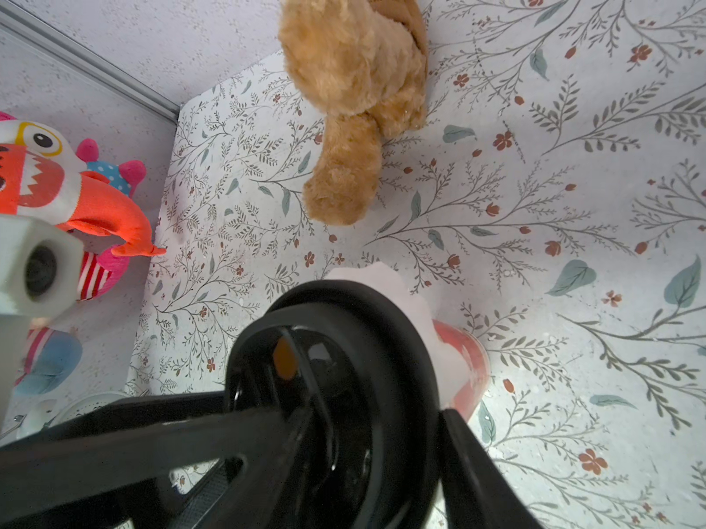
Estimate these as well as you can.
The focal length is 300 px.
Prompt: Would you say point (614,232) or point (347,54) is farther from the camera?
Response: point (614,232)

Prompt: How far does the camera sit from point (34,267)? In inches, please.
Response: 4.5 in

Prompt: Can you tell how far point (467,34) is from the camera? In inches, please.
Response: 11.6 in

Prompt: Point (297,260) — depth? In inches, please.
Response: 14.8 in

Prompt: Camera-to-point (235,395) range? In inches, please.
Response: 4.1 in

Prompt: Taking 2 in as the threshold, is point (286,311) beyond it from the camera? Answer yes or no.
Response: yes

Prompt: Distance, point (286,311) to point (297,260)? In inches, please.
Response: 11.0 in

